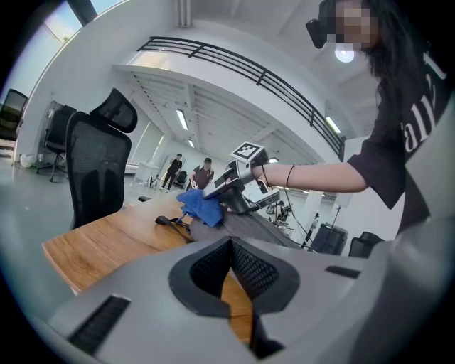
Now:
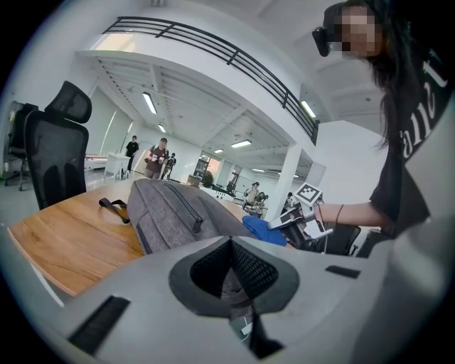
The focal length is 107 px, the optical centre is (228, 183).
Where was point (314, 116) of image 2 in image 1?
[339, 131]
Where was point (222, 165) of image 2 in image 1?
hidden
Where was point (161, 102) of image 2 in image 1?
[192, 119]
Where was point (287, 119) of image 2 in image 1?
[314, 137]
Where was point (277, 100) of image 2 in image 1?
[305, 119]
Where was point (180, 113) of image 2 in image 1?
[210, 130]
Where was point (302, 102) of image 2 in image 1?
[327, 117]
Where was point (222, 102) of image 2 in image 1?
[252, 121]
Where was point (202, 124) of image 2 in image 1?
[230, 141]
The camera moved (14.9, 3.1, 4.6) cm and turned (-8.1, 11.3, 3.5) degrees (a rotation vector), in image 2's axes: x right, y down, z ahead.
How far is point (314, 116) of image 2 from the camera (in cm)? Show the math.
In image 1: (339, 131)
Lens distortion: too large to triangulate
Depth ≈ 272.4 cm
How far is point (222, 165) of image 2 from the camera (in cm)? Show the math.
In image 1: hidden, so can't triangulate
Depth ≈ 480.2 cm
